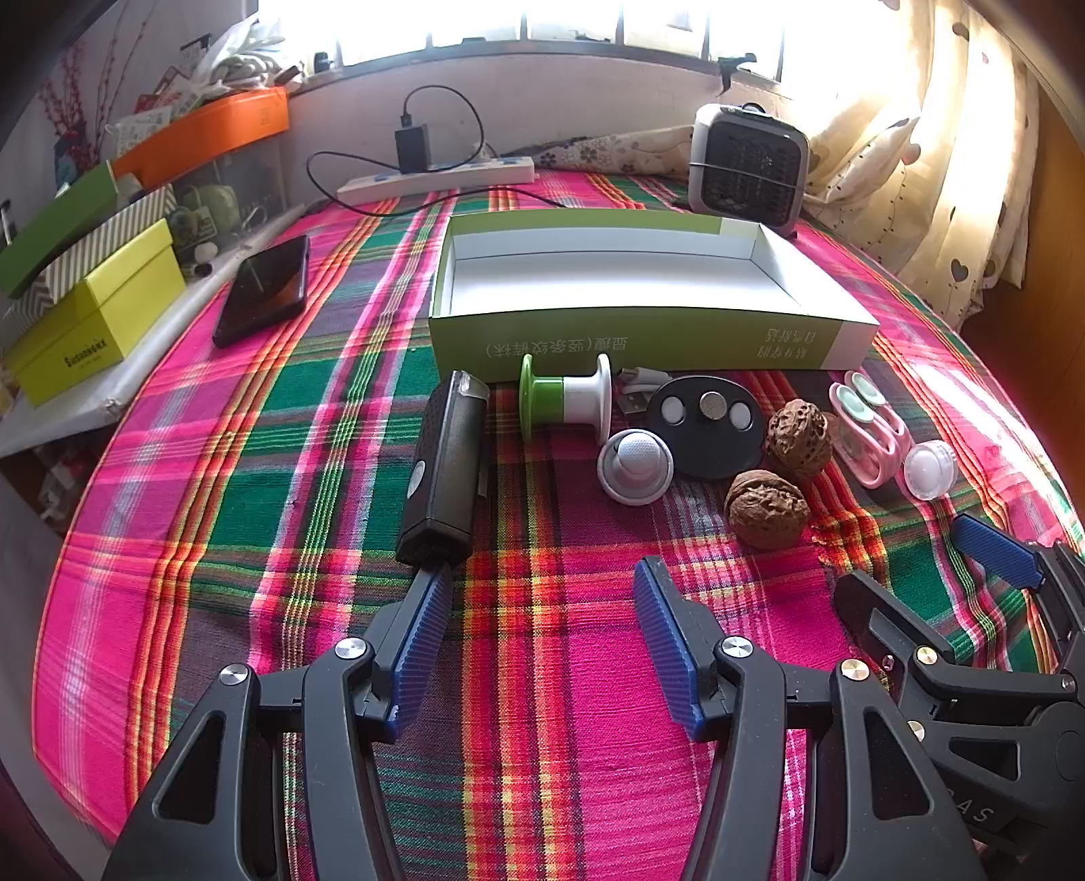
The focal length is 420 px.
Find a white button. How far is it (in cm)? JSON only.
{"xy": [635, 465], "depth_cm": 12.1}
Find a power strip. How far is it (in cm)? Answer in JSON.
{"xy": [433, 181], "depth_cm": 41.9}
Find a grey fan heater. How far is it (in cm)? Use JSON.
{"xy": [746, 165], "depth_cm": 28.9}
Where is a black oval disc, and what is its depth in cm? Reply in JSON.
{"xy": [705, 423], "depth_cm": 14.5}
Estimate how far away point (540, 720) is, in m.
0.10
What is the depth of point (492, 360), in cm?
16.8
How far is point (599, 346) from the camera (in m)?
0.17
